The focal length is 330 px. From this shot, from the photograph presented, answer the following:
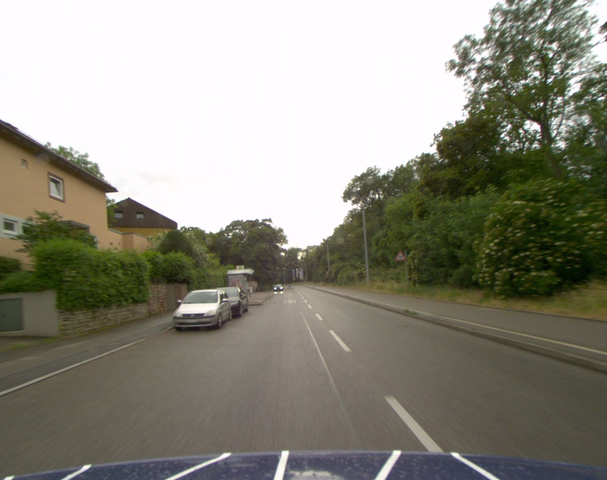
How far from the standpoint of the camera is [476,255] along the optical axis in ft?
54.4

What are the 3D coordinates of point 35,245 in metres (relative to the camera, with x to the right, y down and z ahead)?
(-10.50, 0.23, 12.46)

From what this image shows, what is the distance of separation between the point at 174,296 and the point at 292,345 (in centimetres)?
1592

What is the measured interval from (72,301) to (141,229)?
3372cm

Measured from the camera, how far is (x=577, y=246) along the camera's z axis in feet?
42.8

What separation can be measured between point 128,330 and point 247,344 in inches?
235

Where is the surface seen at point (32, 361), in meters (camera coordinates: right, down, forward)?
(-6.35, 2.81, 7.07)

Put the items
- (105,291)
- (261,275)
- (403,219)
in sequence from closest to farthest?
(105,291), (403,219), (261,275)

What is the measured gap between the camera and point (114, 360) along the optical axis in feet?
23.5

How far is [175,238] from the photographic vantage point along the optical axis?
81.2 feet

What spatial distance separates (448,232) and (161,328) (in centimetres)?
1689

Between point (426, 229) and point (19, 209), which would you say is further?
point (426, 229)

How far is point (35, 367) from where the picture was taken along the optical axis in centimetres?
646

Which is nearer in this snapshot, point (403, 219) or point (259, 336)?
point (259, 336)

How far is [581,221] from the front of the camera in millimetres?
12775

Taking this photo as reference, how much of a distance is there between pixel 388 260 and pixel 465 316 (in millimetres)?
28762

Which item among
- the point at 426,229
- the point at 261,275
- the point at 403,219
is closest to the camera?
the point at 426,229

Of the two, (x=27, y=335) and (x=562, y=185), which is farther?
(x=562, y=185)

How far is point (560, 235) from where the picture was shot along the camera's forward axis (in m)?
13.0

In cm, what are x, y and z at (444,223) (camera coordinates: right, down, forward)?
(874, -89, 2148)

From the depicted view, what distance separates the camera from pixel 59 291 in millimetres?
10255

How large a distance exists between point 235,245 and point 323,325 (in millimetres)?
64646

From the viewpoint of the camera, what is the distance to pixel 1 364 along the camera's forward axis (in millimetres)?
6716
